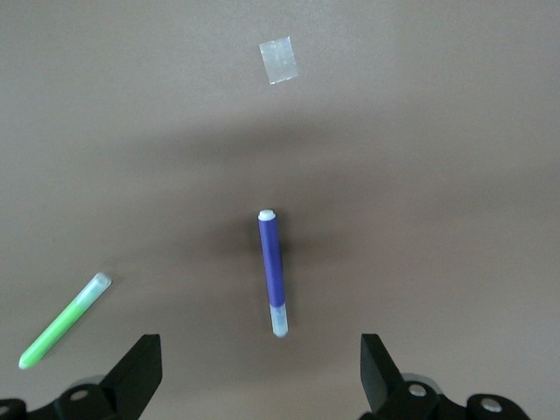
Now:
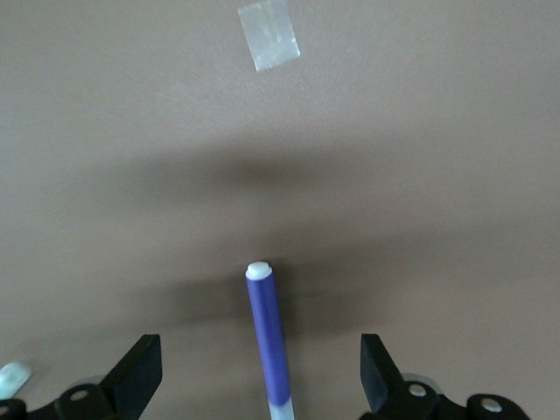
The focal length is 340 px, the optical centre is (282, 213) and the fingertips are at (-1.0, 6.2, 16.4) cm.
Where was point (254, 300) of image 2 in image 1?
[262, 233]
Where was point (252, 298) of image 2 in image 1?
[261, 232]
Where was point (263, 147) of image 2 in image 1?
[271, 132]
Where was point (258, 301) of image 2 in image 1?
[266, 234]
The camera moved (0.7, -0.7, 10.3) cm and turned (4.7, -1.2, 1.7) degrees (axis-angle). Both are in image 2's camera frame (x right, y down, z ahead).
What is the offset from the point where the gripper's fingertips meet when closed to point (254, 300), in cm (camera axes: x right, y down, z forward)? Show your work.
Match in image 1: (262, 233)
Lens distortion: small
Without the rotation = (262, 233) rotated by (-4.7, 1.2, -1.7) degrees = (270, 262)
Shift in y = 262 - 300 = -38 px
Pixels from centre = 262 - 213 = 49 px
Depth = (focal length × move down - pixels from centre × move ahead) / shift = (340 × (-0.7) - 49 × 10.3) / (-38) = (-238 - 504.7) / (-38) = -742.7 / (-38) = 19.5 cm
Right of the camera = (x - centre x) × depth / focal length = (254 - 282) × 19.5 / 340 = -1.6 cm
Down from the camera = (y - centre y) × depth / focal length = (300 - 213) × 19.5 / 340 = 5.0 cm
From the fingertips = (right, down, depth) - fingertips = (-1.6, 5.0, 19.5) - (-1.0, 6.2, 16.4) = (-0.6, -1.2, 3.1) cm
Is that point where the fingertips would close? no
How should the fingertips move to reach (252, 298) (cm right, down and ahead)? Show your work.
Match in image 1: (261, 232)
Lens distortion: small
Without the rotation = (261, 232) rotated by (-4.7, 1.2, -1.7) degrees = (269, 261)
Shift in y = 261 - 298 = -37 px
Pixels from centre = 261 - 213 = 48 px
Depth = (focal length × move down - pixels from centre × move ahead) / shift = (340 × (-0.7) - 48 × 10.3) / (-37) = (-238 - 494.4) / (-37) = -732.4 / (-37) = 19.8 cm
Right of the camera = (x - centre x) × depth / focal length = (252 - 282) × 19.8 / 340 = -1.7 cm
Down from the camera = (y - centre y) × depth / focal length = (298 - 213) × 19.8 / 340 = 5.0 cm
From the fingertips = (right, down, depth) - fingertips = (-1.7, 5.0, 19.8) - (-1.0, 6.2, 16.4) = (-0.7, -1.2, 3.4) cm
Is that point where the fingertips would close? no
